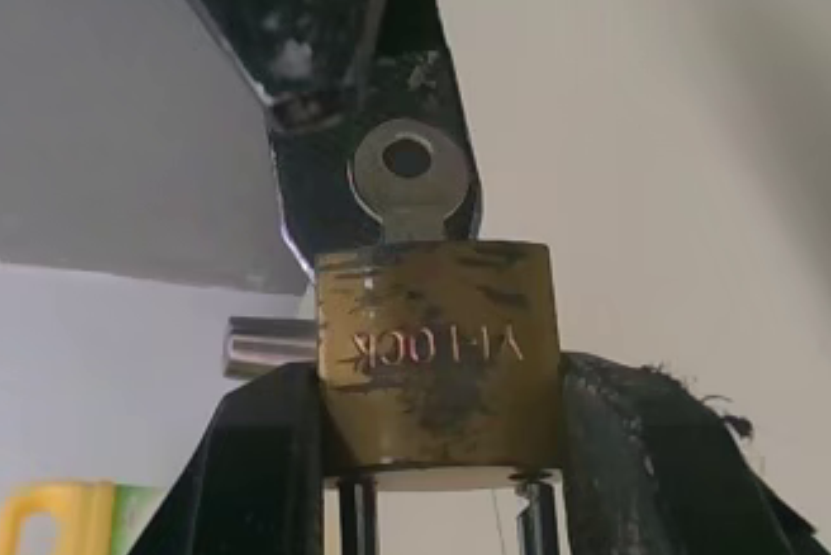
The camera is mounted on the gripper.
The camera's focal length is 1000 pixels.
A gripper closing on the brass padlock needs an opening of about 2.3 cm.
The key appears at a camera distance of 11.4 cm.
In camera coordinates, the brass padlock has a depth of 9.6 cm.
